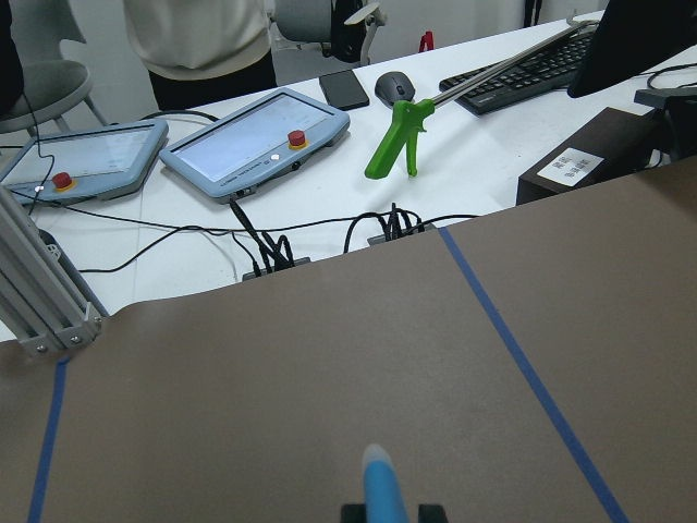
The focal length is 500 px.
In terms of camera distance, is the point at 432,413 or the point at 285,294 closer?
the point at 432,413

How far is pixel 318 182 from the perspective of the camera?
829 mm

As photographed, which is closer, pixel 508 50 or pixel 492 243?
pixel 492 243

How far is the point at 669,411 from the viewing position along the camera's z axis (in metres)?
0.369

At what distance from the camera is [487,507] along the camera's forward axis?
33.9 cm

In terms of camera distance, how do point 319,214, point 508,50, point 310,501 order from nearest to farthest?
1. point 310,501
2. point 319,214
3. point 508,50

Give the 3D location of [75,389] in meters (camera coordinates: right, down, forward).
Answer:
(-0.248, 0.118, 0.455)

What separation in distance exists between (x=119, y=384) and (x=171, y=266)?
0.295 meters

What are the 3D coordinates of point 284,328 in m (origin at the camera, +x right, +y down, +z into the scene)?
(-0.060, 0.065, 0.476)

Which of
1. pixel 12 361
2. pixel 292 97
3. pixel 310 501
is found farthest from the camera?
pixel 292 97

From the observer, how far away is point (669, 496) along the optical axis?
0.328m

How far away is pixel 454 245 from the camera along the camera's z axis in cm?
52.7

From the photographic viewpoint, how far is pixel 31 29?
4.604 feet

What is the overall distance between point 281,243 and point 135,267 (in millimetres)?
272

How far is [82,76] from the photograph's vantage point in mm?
1449

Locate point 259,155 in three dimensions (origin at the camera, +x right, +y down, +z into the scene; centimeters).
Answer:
(-15.2, -17.9, 86.2)

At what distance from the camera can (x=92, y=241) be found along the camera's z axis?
0.799 metres

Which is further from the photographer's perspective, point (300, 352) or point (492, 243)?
point (492, 243)

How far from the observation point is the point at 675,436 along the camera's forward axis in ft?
1.164

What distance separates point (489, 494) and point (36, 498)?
0.341 metres

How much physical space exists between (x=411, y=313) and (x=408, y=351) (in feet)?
0.142

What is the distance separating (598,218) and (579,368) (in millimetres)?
195

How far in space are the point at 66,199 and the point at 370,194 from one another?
52.5cm
